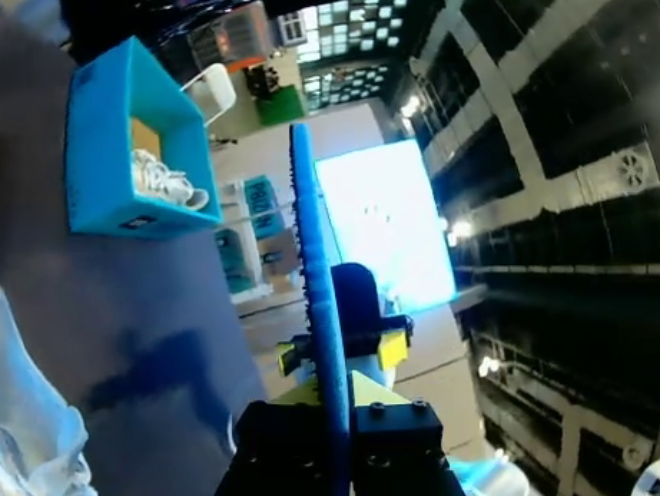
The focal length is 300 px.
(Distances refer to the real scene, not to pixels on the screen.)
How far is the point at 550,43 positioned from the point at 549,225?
9.816 ft

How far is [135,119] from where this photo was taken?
0.559 meters

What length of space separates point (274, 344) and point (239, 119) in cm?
467.4

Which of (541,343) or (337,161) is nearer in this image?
(337,161)

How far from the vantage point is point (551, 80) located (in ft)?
10.038

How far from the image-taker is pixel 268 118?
648.0cm

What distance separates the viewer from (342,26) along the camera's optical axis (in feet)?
18.522

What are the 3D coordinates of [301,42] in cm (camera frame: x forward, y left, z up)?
(261.9, 32.1, 213.8)

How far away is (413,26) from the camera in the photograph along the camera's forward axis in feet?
18.780

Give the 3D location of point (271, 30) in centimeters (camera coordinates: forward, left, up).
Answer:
(243.4, 61.3, 217.9)

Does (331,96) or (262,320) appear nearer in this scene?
(262,320)

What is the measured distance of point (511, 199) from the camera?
4807 millimetres

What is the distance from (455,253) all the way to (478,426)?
5.575 meters

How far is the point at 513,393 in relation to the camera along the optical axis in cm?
555.3

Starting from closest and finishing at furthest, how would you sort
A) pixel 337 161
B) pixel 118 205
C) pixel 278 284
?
pixel 118 205 → pixel 337 161 → pixel 278 284

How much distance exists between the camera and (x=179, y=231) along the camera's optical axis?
613 mm

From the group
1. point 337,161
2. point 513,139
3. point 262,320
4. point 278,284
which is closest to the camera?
point 337,161

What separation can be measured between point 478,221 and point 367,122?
14.556 feet

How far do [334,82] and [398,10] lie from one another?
8.298 feet

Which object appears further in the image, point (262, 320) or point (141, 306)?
point (262, 320)

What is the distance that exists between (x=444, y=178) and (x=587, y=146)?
153.15 inches

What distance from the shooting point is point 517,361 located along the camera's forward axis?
5353 mm

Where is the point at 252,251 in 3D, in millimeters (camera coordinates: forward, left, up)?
(1924, 502, -22)
